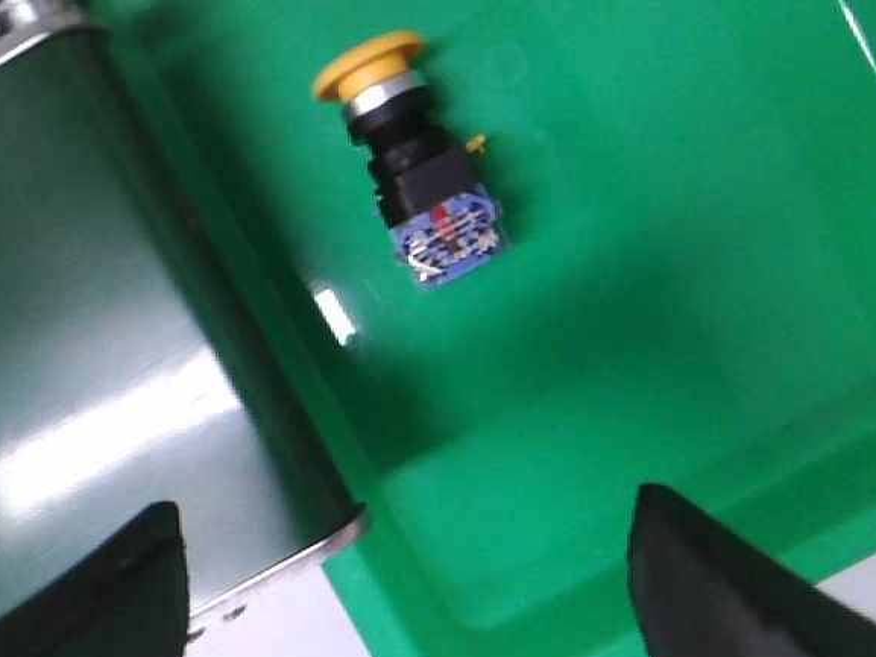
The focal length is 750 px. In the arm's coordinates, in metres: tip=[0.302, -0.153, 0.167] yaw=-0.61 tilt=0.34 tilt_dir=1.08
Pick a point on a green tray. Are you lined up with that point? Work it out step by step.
Green tray: at (680, 322)
Going straight down, the gripper lands at: (434, 429)
Offset right in the image ≈ 0.087 m
Offset up in the image ≈ 0.035 m
Image right, in the arm's axes = (cos(yaw), sin(yaw)) = (cos(-0.61), sin(-0.61)) = (0.820, -0.573)
Image up, in the arm's axes = (-sin(yaw), cos(yaw)) = (0.573, 0.820)
Move = offset right · image right + offset up · image up = 0.087 · (0.820, -0.573) + 0.035 · (0.573, 0.820) = (0.091, -0.021) m
New position = tip + move = (0.302, -0.153) + (0.091, -0.021) = (0.393, -0.174) m
Distance to move = √(0.091² + (-0.021)²) = 0.093 m
Lined up (within 0.02 m)? 0.093 ≥ 0.02, so no
